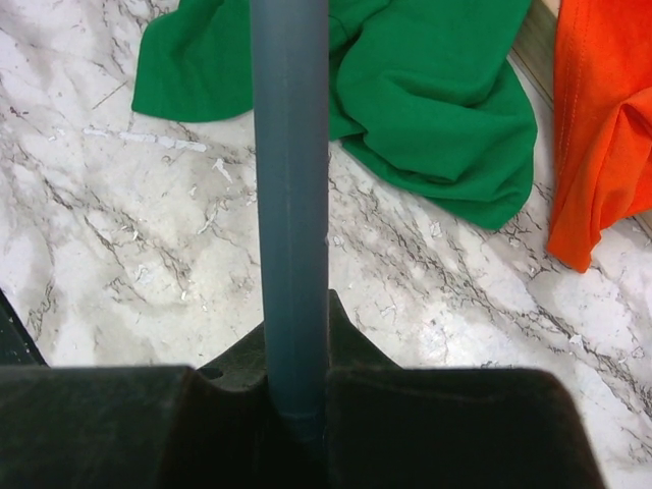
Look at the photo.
At what distance from the camera does the spot at pixel (x=222, y=69) appear? Answer in a sentence. The spot at pixel (x=222, y=69) appears at a camera distance of 27.1 cm.
Depth estimate for the spot at pixel (x=449, y=83), please. Answer in a sentence. Seen from the camera, the spot at pixel (x=449, y=83) lies at a depth of 24.0 cm.
Give the depth of the spot at pixel (x=527, y=106) relative to the camera. Answer in a sentence. The camera's distance to the spot at pixel (x=527, y=106) comes out to 24.3 cm.
Which has more distance from the camera: the spot at pixel (x=408, y=92) or the spot at pixel (x=129, y=334)? Answer in a sentence. Comparing how far the spot at pixel (x=129, y=334) and the spot at pixel (x=408, y=92) are from the camera, the farther is the spot at pixel (x=129, y=334).
What depth would a depth sensor at the camera report for the spot at pixel (x=635, y=469)? Answer in a sentence. The range from the camera to the spot at pixel (x=635, y=469) is 26.8 cm.
What's the as-the-crow-flies distance from the spot at pixel (x=8, y=202) to the spot at pixel (x=222, y=69)? Answer in a sentence. The direct distance between the spot at pixel (x=8, y=202) and the spot at pixel (x=222, y=69) works out to 18.1 cm.
Give me the range from the camera to the spot at pixel (x=8, y=202). Answer in a sentence. The z-distance from the camera to the spot at pixel (x=8, y=202) is 28.4 cm.
Q: distance between the spot at pixel (x=449, y=83) and the spot at pixel (x=635, y=469)? Answer in a sentence. The straight-line distance between the spot at pixel (x=449, y=83) and the spot at pixel (x=635, y=469) is 28.3 cm.
